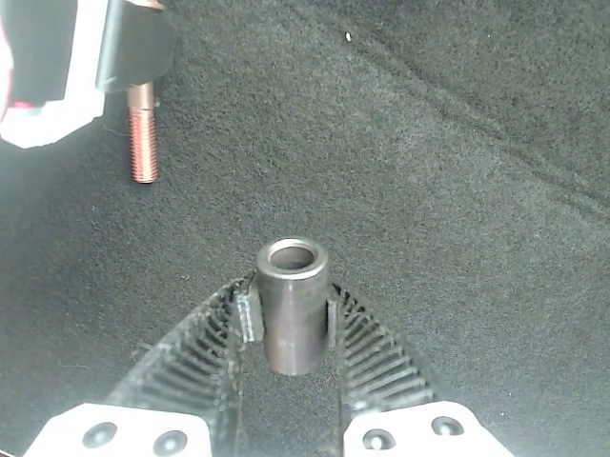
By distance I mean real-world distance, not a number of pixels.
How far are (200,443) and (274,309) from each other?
49 millimetres

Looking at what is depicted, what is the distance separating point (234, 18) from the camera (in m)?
0.174

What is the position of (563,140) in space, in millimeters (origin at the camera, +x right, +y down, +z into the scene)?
(111, -40, 194)

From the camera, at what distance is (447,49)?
18.2 cm

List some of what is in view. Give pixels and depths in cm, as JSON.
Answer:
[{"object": "upright dark metal sleeve", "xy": [293, 307], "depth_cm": 11.5}, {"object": "bolt", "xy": [141, 133], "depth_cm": 17.8}]

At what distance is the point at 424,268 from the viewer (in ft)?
0.668

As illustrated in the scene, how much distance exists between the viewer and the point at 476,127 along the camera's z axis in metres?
0.190

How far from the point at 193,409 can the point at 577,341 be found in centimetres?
20.7

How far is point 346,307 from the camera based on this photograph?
117mm

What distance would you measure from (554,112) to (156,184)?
0.582ft

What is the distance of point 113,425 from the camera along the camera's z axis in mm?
74

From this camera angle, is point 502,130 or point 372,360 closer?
point 372,360

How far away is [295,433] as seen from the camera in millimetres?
220

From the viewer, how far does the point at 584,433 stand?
0.231 m

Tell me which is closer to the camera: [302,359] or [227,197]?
[302,359]

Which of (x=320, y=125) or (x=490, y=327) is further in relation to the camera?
(x=490, y=327)

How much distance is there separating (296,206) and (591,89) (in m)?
0.139

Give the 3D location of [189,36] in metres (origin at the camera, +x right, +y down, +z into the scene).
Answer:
(-0.051, -0.078, 0.174)
